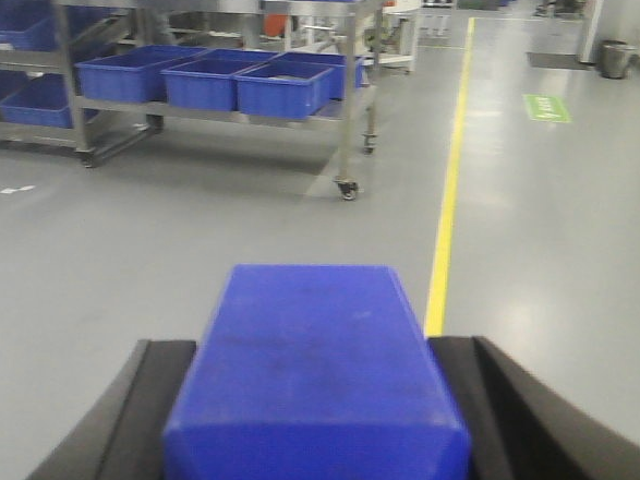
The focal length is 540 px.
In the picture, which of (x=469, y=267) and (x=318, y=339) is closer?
(x=318, y=339)

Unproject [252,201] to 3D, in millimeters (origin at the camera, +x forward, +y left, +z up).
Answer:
(2562, 320, 186)

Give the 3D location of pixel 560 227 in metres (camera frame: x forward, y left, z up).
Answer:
(2.338, -1.032, 0.055)

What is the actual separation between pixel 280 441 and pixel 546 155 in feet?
10.917

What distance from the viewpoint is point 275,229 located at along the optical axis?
7.587 feet

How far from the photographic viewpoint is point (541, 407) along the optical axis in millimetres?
86

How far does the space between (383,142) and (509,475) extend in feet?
10.815

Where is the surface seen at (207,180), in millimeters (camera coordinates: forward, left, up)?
(2769, 577, 308)

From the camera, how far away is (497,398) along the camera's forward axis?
0.094 metres

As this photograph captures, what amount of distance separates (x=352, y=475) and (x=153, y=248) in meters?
2.203

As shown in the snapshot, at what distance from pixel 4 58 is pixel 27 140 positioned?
426mm

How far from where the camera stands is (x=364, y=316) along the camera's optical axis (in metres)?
0.103

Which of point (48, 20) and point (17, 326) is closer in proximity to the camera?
point (17, 326)

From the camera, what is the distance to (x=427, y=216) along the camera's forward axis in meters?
2.422

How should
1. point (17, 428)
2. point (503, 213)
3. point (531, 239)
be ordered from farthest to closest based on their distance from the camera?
1. point (503, 213)
2. point (531, 239)
3. point (17, 428)

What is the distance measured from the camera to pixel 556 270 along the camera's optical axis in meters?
2.043

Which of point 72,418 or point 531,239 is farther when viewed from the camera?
point 531,239

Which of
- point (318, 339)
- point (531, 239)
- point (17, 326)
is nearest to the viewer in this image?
point (318, 339)

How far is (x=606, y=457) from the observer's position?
73mm

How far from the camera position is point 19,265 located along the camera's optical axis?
2.043 m

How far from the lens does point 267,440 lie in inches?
2.96

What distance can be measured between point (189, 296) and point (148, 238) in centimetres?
48.8

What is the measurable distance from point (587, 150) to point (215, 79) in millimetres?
2169
